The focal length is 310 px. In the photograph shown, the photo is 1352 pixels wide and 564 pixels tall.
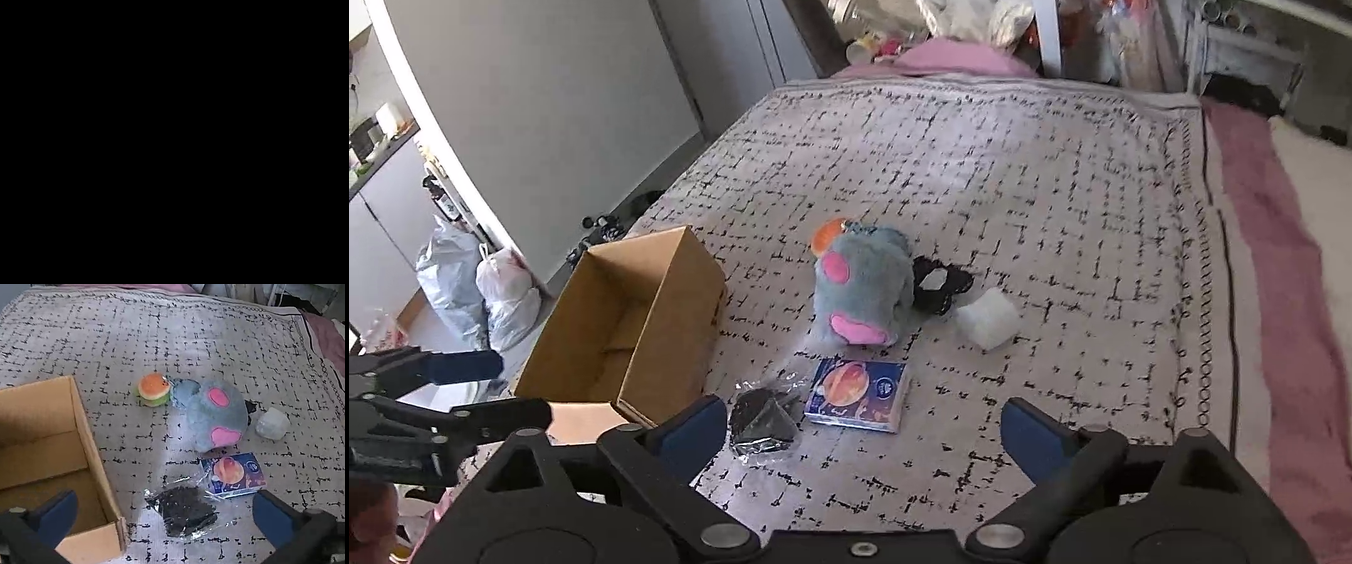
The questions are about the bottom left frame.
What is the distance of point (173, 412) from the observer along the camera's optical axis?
467mm

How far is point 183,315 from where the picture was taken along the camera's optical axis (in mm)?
705

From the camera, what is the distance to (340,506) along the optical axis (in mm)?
380

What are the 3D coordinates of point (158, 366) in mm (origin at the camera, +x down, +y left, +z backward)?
(-104, 24, -553)

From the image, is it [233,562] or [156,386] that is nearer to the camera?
[233,562]

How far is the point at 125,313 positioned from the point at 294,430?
0.45 metres

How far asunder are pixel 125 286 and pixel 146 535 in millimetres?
699

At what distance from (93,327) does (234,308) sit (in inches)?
14.65

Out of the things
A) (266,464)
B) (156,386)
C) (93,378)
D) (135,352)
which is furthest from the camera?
(135,352)

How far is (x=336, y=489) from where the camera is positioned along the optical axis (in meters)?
0.40

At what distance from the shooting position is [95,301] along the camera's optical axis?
0.69 metres

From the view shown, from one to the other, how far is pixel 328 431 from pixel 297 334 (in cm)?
34.7

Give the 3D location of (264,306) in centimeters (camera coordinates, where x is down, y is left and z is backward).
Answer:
(-33.2, -26.3, -81.5)

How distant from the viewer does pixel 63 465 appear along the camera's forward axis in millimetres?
371

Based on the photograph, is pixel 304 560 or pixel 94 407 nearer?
pixel 304 560

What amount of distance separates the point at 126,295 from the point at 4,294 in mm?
890

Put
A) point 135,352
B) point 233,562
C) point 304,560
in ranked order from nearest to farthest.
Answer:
1. point 304,560
2. point 233,562
3. point 135,352

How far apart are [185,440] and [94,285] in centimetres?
59.3

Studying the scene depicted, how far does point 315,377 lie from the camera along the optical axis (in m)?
0.60

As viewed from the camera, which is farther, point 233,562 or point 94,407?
point 94,407

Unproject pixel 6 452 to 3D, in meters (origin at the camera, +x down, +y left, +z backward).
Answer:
(0.038, 0.221, -0.373)

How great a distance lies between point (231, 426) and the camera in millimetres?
374

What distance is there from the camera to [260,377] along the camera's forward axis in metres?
0.56
